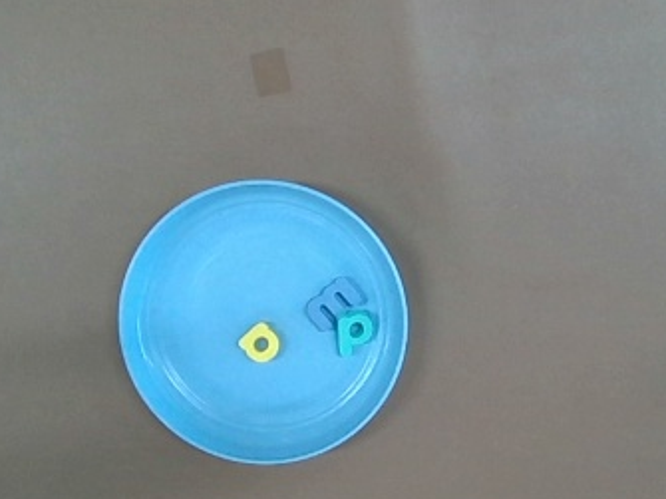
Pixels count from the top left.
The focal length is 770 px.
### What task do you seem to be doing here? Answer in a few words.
Sorting or picking up toy letters

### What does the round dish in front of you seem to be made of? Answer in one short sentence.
The round dish seems to be made of plastic.

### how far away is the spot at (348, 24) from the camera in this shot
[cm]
About 53.3 cm.

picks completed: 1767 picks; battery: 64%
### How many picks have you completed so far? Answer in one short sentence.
I have completed 1767 picks so far.

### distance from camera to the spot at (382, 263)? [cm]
About 52.8 cm.

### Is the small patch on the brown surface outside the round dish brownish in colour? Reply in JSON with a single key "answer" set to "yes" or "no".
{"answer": "yes"}

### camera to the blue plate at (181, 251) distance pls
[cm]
The blue plate at (181, 251) sits about 54.2 cm away.

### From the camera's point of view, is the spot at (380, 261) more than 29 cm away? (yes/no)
Yes

